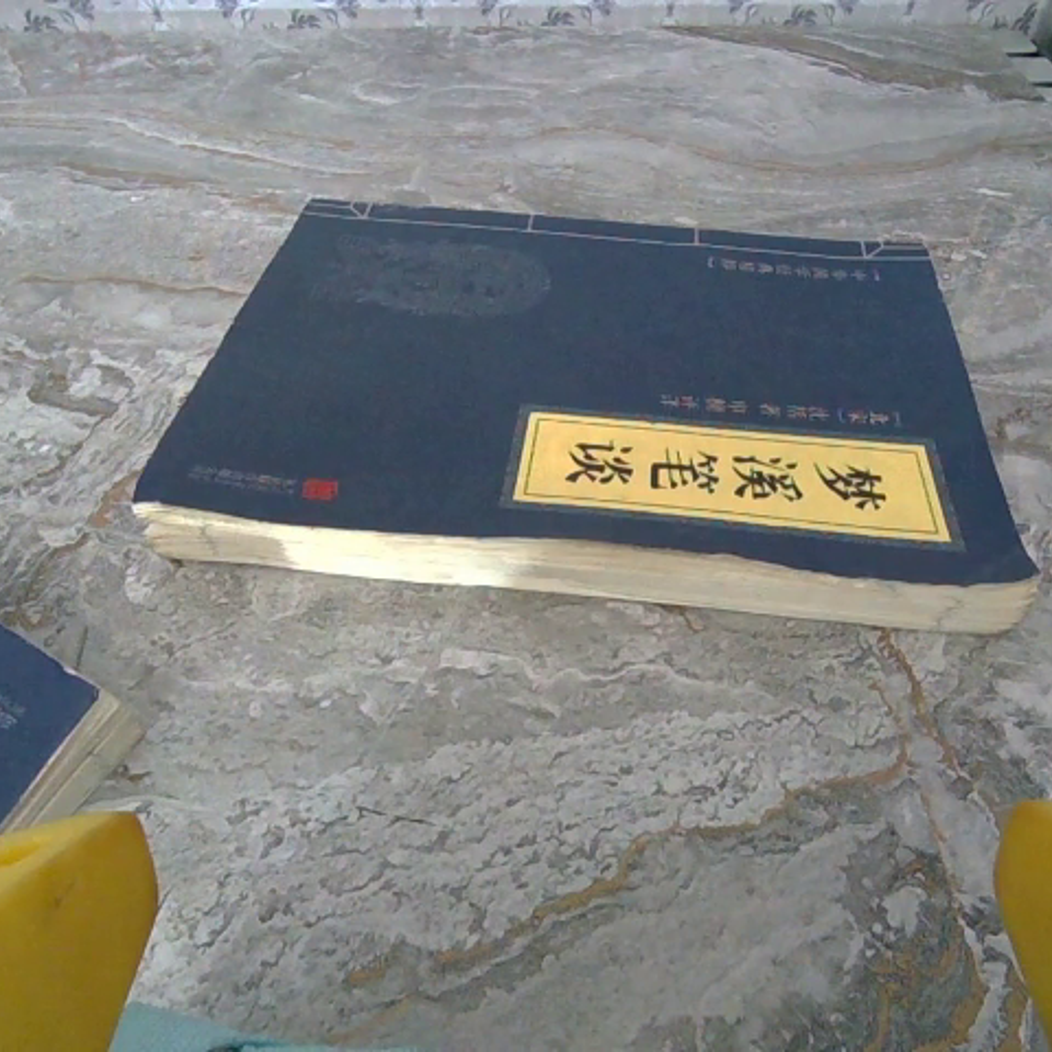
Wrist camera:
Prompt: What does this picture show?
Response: It shows a dark blue Chinese book lying on a marble-patterned surface, with part of another blue book at the left and yellow gripper fingers in the lower corners.

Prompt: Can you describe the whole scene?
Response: A dark blue paperback with a yellow label bearing Chinese characters lies on a grey and brown marble-patterned surface. The corner of another dark blue book shows at the left edge. Yellow gripper fingers are visible at the lower left and lower right, and a bit of light teal material shows at the bottom.

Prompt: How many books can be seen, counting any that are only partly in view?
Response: Two books

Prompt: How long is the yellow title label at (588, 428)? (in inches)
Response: 3.7 inches

